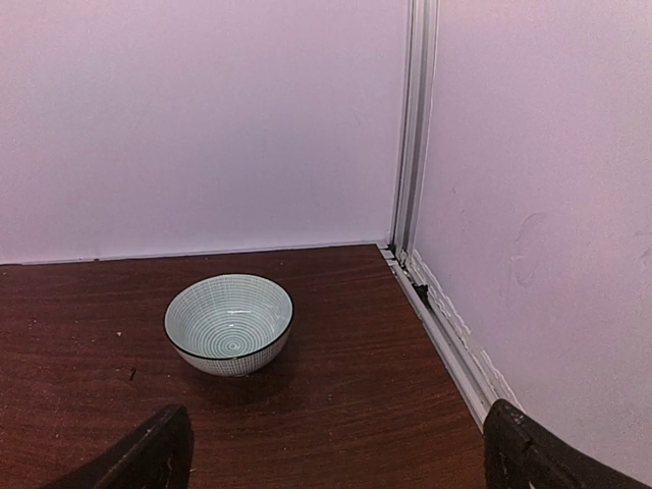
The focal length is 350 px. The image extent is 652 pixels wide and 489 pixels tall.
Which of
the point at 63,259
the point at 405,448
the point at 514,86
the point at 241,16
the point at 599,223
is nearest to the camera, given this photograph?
the point at 599,223

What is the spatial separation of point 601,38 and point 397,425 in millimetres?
331

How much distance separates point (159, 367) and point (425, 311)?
290 millimetres

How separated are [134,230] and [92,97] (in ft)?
0.652

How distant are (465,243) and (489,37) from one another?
0.222 meters

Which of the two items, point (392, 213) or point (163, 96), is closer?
point (163, 96)

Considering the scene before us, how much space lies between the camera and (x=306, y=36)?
0.366 m

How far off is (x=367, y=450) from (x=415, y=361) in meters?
0.109

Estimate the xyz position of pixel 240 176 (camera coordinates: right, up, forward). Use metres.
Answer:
(-0.118, 0.086, 0.435)

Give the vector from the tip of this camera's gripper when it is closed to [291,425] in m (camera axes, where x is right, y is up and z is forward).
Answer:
(-0.033, -0.091, 0.156)

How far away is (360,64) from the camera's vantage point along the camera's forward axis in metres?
0.391

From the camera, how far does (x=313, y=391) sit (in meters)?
0.279

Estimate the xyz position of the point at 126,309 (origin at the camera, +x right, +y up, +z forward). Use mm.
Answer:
(-240, -78, 352)

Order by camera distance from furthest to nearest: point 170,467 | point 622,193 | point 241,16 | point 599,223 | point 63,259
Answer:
point 63,259 > point 241,16 > point 599,223 > point 622,193 > point 170,467

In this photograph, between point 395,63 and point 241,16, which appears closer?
point 241,16

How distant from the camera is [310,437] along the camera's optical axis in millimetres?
239

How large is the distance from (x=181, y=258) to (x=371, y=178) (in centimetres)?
28.8

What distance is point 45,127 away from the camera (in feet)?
1.148

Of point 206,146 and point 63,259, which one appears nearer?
point 206,146

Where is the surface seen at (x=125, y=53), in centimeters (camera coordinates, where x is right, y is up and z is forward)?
(-25.7, 23.7, 33.5)

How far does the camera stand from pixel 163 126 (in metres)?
0.388

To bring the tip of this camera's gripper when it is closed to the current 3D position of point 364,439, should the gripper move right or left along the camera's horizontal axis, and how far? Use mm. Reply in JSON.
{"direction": "right", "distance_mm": 24}

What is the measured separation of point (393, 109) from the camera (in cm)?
42.3

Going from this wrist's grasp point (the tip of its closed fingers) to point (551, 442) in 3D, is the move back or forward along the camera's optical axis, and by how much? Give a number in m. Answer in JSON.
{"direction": "back", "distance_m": 0.031}

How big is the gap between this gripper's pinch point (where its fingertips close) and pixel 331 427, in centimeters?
18.1

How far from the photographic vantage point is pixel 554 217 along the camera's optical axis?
9.26 inches

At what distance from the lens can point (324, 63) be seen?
38.5cm
